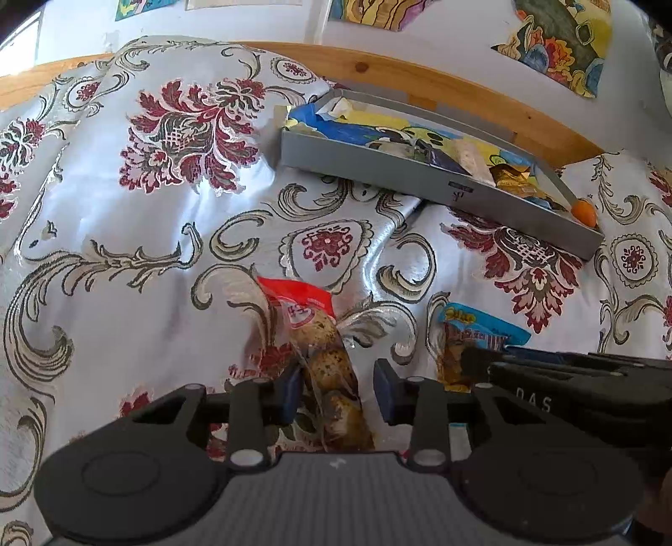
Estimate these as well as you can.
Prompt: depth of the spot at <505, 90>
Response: 42.1 cm

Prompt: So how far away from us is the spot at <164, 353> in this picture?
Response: 16.0 cm

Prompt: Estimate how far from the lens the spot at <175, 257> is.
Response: 19.7 cm

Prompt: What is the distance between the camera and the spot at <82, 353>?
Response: 13.1 cm

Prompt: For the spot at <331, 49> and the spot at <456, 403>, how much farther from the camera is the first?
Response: 29.8 cm

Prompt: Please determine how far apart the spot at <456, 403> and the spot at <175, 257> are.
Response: 19.6 cm

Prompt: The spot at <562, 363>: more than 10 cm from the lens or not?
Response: Yes

